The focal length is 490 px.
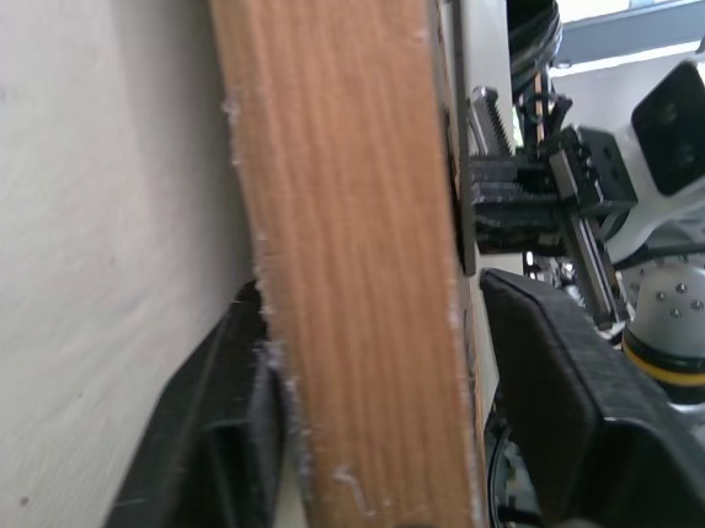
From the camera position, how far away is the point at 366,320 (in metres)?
0.067

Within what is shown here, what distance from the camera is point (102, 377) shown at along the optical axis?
7.2 cm

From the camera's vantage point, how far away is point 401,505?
0.232ft

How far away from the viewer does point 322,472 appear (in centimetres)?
7.2

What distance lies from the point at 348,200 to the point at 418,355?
0.076 ft

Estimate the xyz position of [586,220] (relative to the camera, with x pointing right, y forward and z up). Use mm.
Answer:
(86, 178, 16)

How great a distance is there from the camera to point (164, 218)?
83 millimetres

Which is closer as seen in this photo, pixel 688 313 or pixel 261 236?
pixel 261 236

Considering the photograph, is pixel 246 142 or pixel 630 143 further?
pixel 630 143

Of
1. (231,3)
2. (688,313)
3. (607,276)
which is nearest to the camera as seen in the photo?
(231,3)

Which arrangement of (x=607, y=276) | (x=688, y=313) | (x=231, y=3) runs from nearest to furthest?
(x=231, y=3) < (x=607, y=276) < (x=688, y=313)

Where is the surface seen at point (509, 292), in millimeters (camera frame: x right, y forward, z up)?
(27, 83, -5)

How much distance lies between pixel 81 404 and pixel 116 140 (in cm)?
4.0

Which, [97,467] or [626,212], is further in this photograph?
[626,212]

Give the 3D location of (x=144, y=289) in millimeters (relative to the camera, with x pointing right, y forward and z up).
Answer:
(-34, 79, -4)

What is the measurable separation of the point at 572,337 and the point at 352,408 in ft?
0.109

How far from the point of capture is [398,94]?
0.064 metres

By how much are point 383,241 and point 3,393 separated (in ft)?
0.173

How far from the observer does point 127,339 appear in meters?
0.076

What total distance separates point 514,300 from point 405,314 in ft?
0.080

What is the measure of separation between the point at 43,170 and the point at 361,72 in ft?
0.149

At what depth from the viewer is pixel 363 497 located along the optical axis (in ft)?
0.233

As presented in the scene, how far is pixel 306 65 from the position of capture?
0.064 metres
